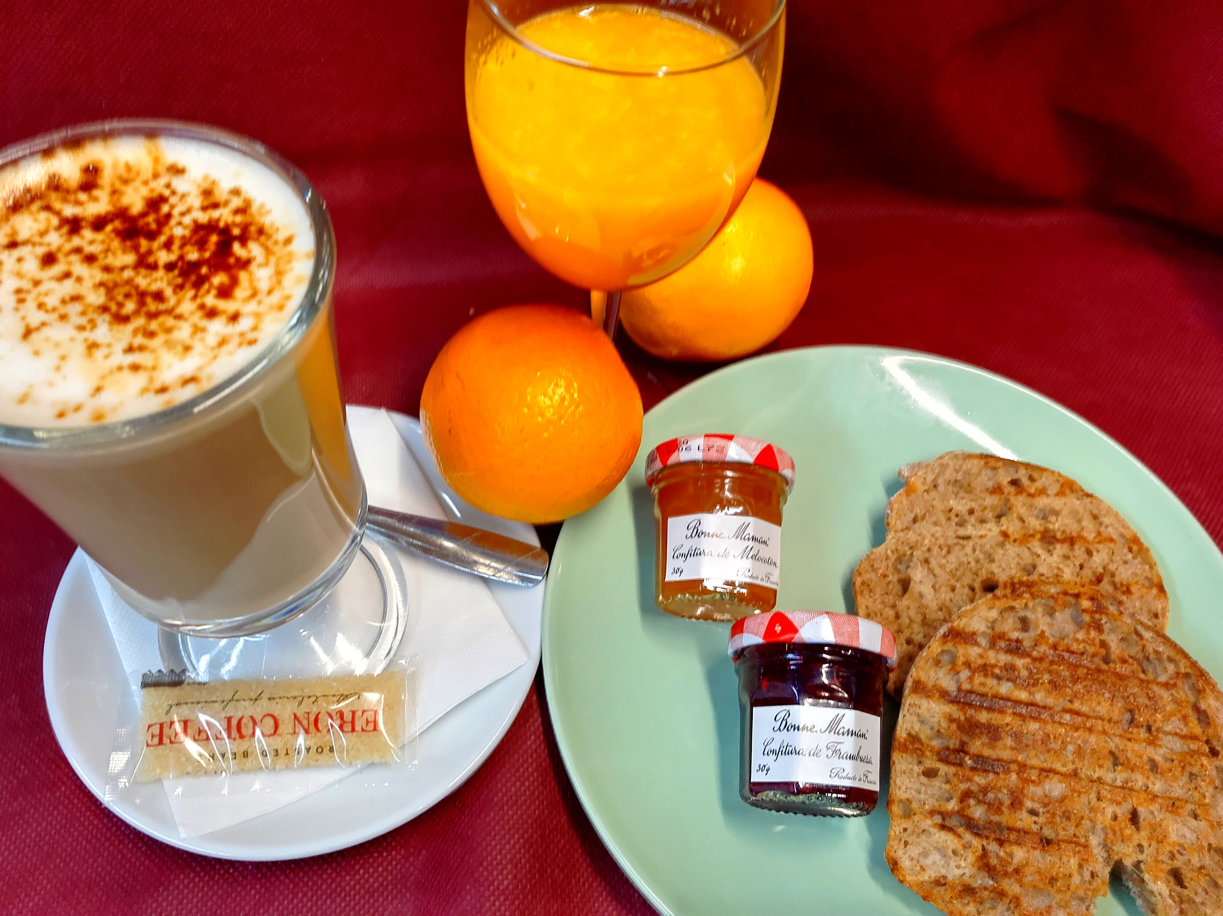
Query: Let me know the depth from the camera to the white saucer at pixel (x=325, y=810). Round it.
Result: 31 cm.
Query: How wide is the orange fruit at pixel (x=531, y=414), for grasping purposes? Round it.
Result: 6 cm.
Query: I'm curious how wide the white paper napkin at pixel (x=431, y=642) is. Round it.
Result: 11 cm.
